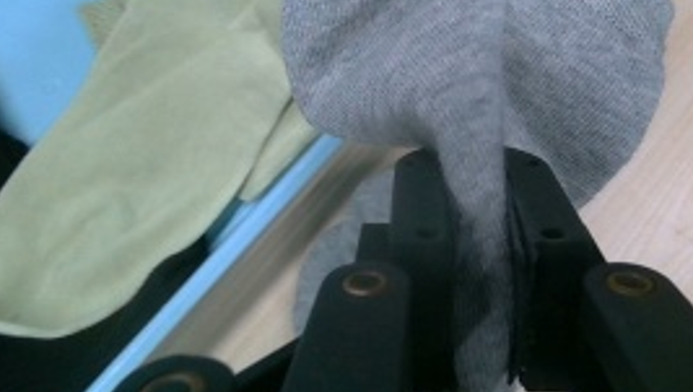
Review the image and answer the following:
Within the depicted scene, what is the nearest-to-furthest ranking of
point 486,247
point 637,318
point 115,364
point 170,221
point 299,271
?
point 637,318 < point 486,247 < point 115,364 < point 170,221 < point 299,271

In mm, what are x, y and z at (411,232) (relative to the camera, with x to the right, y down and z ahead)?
(9, 5, 80)

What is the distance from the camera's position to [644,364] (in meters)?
0.055

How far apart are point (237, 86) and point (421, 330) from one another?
17.4 centimetres

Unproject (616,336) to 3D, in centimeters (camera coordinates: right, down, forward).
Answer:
(2.9, 1.5, 5.9)

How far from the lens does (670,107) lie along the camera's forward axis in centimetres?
25.9

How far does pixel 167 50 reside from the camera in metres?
0.238

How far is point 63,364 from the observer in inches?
8.86

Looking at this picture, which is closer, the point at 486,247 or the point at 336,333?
the point at 336,333

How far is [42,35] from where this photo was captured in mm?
244

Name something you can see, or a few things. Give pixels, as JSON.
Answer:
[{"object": "grey sock", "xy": [473, 14]}]

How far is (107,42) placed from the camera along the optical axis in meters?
0.238

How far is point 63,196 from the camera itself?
0.240 meters

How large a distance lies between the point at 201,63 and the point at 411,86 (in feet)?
0.518

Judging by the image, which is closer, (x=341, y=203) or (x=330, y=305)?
(x=330, y=305)

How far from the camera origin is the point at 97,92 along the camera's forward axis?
0.785 ft

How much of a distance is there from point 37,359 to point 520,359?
0.676 feet
